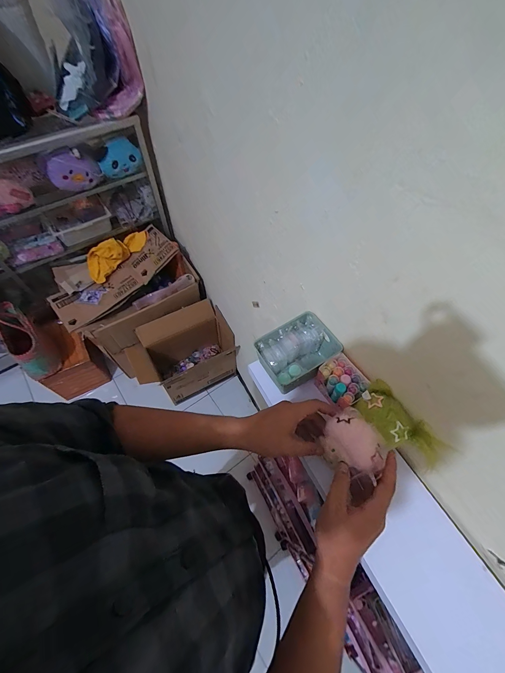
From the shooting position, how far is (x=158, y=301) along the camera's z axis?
4.175ft

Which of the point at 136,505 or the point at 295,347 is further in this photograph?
the point at 295,347

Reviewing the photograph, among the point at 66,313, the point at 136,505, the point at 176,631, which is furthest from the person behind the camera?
the point at 66,313

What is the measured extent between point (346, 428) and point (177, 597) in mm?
289

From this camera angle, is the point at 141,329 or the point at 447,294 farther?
the point at 141,329

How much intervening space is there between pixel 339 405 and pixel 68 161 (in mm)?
1200

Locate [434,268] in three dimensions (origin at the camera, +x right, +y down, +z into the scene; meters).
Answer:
(0.201, -0.076, 0.315)

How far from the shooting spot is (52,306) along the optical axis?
1.260 m

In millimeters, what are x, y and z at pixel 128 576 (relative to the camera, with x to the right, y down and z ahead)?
(-100, 192, 228)

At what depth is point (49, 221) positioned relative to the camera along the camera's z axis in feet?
3.860

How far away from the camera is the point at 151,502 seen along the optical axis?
311 millimetres

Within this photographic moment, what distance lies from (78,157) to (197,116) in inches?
17.52

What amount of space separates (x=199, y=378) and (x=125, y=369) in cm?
41.1

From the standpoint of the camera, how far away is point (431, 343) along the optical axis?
35.1 centimetres

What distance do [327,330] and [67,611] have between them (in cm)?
49.5

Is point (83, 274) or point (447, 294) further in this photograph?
point (83, 274)

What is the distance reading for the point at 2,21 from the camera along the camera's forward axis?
2.383 feet

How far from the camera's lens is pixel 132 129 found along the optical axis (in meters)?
1.086

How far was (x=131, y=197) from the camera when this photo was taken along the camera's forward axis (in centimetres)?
133.0

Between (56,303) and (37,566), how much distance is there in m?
1.329

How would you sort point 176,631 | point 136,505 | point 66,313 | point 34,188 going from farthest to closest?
point 66,313 → point 34,188 → point 136,505 → point 176,631

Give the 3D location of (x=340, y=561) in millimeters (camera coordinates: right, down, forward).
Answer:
(114, 290, 365)

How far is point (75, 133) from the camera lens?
984 millimetres
